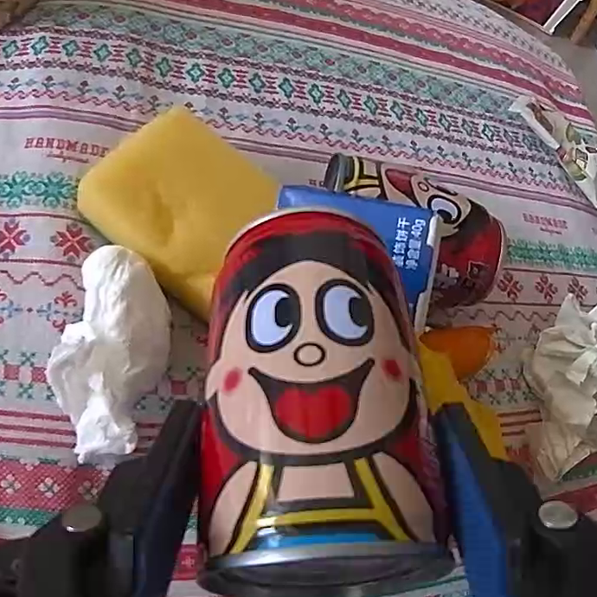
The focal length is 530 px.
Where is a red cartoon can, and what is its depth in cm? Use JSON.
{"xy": [318, 477], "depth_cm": 8.5}
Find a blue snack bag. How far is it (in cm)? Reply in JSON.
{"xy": [409, 234], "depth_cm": 17.1}
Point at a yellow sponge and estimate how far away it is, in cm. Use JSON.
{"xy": [174, 191], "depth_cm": 20.0}
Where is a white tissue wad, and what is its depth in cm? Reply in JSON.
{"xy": [112, 356], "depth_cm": 16.1}
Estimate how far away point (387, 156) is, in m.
0.292
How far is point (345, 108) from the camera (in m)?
0.297
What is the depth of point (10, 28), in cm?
23.6
